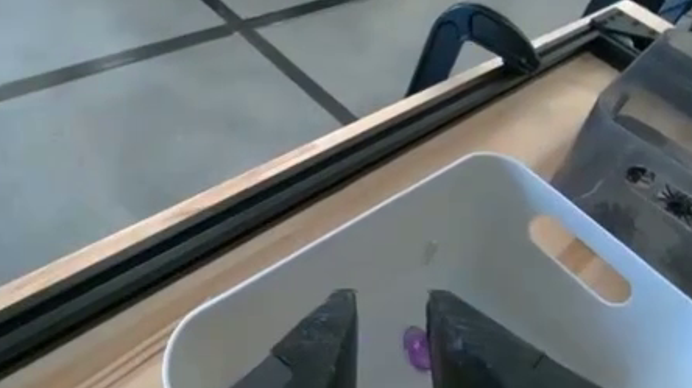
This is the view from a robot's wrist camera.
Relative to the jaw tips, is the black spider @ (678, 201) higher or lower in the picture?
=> higher
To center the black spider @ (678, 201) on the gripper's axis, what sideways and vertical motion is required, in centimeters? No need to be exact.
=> right: 18cm / down: 3cm
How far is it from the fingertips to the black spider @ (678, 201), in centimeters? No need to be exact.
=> 26cm
